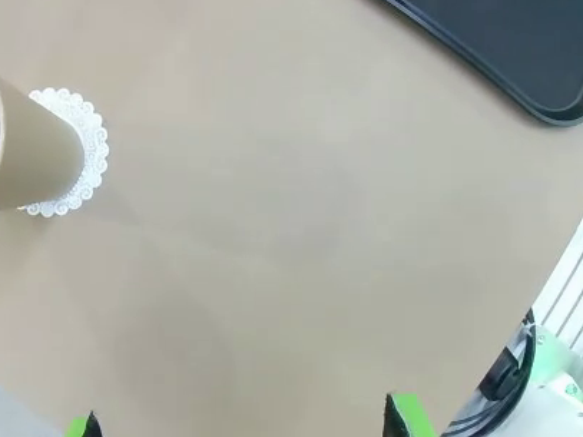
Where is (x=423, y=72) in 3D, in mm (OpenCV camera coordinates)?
(104, -115, 390)

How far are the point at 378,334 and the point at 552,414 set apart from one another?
266mm

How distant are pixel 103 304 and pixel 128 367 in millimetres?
51

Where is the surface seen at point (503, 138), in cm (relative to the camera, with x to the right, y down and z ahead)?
(17.4, -6.7, 40.0)

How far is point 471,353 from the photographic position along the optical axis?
399 mm

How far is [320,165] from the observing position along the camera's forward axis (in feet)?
1.25

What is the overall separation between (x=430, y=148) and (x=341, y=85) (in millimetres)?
83

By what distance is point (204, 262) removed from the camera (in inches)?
14.60

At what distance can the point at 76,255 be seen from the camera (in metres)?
0.36

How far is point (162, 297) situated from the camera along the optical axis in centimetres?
36.7

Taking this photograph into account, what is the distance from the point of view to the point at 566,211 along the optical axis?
408 mm

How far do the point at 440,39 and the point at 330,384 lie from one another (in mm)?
282

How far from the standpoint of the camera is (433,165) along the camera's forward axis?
0.39m

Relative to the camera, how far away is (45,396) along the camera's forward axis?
14.01 inches

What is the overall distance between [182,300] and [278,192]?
4.14 inches

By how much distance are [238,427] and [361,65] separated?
29.3 centimetres

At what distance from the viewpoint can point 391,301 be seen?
15.32 inches

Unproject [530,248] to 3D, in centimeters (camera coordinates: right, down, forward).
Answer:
(20.1, 2.3, 40.5)
